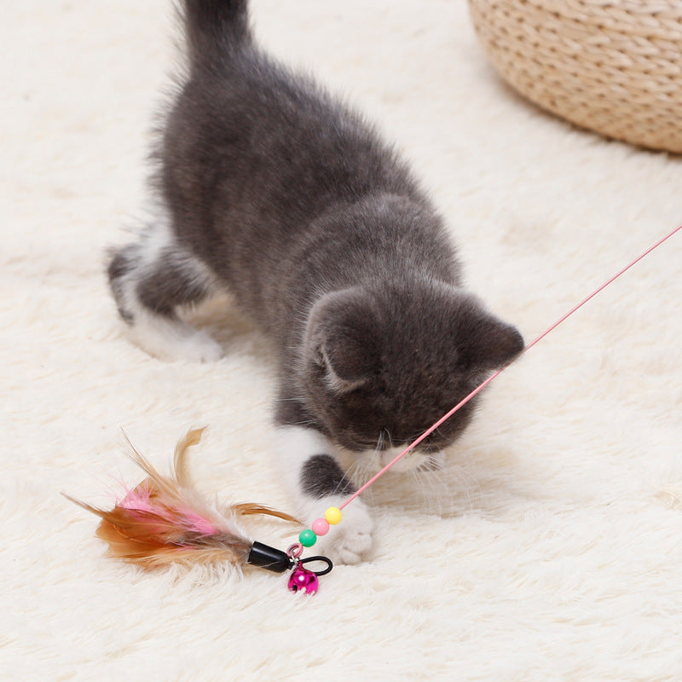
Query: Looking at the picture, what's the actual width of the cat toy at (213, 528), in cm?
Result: 6.9 centimetres.
